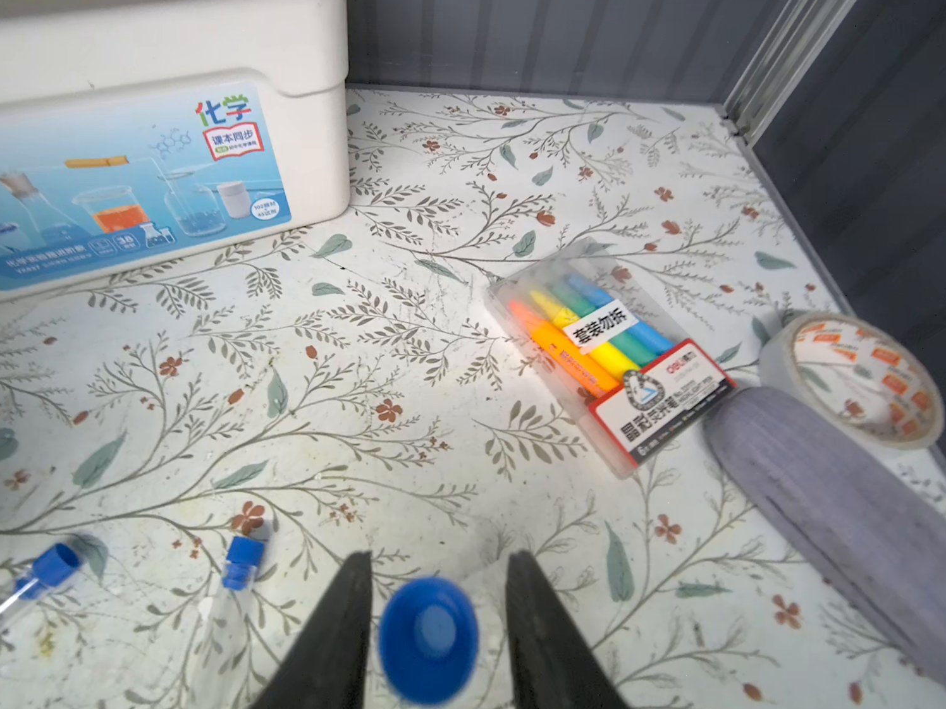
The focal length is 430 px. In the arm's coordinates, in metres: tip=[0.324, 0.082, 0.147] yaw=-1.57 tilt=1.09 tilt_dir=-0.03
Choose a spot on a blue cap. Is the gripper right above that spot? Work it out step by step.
Blue cap: pixel (427, 640)
Where the gripper would land: (436, 575)
Offset right in the image ≈ -0.002 m
Offset up in the image ≈ -0.012 m
Image right, in the arm's axes = (cos(yaw), sin(yaw)) = (cos(-1.57), sin(-1.57)) = (0.001, -1.000)
Image up, in the arm's axes = (-sin(yaw), cos(yaw)) = (1.000, 0.001)
Move = offset right × image right + offset up × image up = -0.002 × (0.001, -1.000) + (-0.012) × (1.000, 0.001) = (-0.012, 0.002) m
New position = tip + move = (0.324, 0.082) + (-0.012, 0.002) = (0.312, 0.084) m
Distance to move = √((-0.012)² + 0.002²) = 0.012 m
Lined up (within 0.02 m)? 0.012 < 0.02, so yes
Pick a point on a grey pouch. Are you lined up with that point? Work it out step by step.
Grey pouch: pixel (854, 509)
Where the gripper would land: (436, 575)
Offset right in the image ≈ 0.209 m
Offset up in the image ≈ 0.039 m
Image right, in the arm's axes = (cos(yaw), sin(yaw)) = (cos(-1.57), sin(-1.57)) = (0.001, -1.000)
Image up, in the arm's axes = (-sin(yaw), cos(yaw)) = (1.000, 0.001)
Move = offset right × image right + offset up × image up = 0.209 × (0.001, -1.000) + 0.039 × (1.000, 0.001) = (0.039, -0.209) m
New position = tip + move = (0.324, 0.082) + (0.039, -0.209) = (0.363, -0.127) m
Distance to move = √(0.039² + (-0.209)²) = 0.213 m
Lined up (within 0.02 m)? 0.213 ≥ 0.02, so no
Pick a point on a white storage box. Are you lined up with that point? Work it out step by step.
White storage box: pixel (119, 62)
Where the gripper would land: (436, 575)
Offset right in the image ≈ -0.145 m
Offset up in the image ≈ 0.194 m
Image right, in the arm's axes = (cos(yaw), sin(yaw)) = (cos(-1.57), sin(-1.57)) = (0.001, -1.000)
Image up, in the arm's axes = (-sin(yaw), cos(yaw)) = (1.000, 0.001)
Move = offset right × image right + offset up × image up = -0.145 × (0.001, -1.000) + 0.194 × (1.000, 0.001) = (0.194, 0.145) m
New position = tip + move = (0.324, 0.082) + (0.194, 0.145) = (0.518, 0.227) m
Distance to move = √(0.194² + 0.145²) = 0.242 m
Lined up (within 0.02 m)? 0.242 ≥ 0.02, so no
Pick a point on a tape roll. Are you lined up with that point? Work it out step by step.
Tape roll: pixel (862, 378)
Where the gripper would land: (436, 575)
Offset right in the image ≈ 0.301 m
Offset up in the image ≈ 0.129 m
Image right, in the arm's axes = (cos(yaw), sin(yaw)) = (cos(-1.57), sin(-1.57)) = (0.001, -1.000)
Image up, in the arm's axes = (-sin(yaw), cos(yaw)) = (1.000, 0.001)
Move = offset right × image right + offset up × image up = 0.301 × (0.001, -1.000) + 0.129 × (1.000, 0.001) = (0.129, -0.301) m
New position = tip + move = (0.324, 0.082) + (0.129, -0.301) = (0.453, -0.219) m
Distance to move = √(0.129² + (-0.301)²) = 0.327 m
Lined up (within 0.02 m)? 0.327 ≥ 0.02, so no
